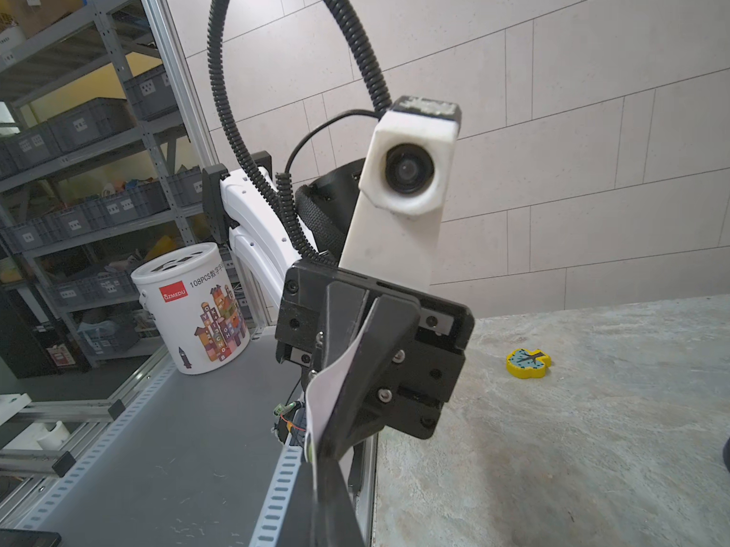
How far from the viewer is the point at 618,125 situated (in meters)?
0.579

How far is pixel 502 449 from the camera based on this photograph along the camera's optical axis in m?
0.401

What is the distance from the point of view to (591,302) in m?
0.685

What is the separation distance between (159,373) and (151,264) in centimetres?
24.3

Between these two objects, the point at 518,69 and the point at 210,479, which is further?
the point at 518,69

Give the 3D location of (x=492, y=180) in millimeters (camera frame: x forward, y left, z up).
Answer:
(626, -221, 152)

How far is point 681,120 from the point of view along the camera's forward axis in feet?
1.871

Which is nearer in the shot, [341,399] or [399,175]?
[341,399]

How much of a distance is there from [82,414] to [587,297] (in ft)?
3.371

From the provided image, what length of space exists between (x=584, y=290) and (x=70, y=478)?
96.7cm

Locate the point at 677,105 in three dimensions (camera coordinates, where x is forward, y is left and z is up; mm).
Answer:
(564, -447, 227)

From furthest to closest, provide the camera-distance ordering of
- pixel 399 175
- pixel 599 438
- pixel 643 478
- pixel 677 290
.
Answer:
pixel 677 290
pixel 599 438
pixel 643 478
pixel 399 175

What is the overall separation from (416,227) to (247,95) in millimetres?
605

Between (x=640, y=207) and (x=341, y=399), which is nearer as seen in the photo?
(x=341, y=399)

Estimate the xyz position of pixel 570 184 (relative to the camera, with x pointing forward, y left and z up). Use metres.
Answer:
(0.616, -0.341, 0.138)

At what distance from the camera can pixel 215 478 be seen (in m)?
0.410

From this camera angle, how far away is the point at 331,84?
1.956 ft

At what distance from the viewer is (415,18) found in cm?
55.2

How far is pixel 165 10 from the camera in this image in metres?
0.546

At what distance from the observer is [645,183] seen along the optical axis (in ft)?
1.985

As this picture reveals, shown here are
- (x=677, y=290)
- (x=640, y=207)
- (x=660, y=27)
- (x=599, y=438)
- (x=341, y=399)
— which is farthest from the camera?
(x=677, y=290)

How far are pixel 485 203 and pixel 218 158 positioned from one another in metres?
0.542

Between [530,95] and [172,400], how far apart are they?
2.671 ft
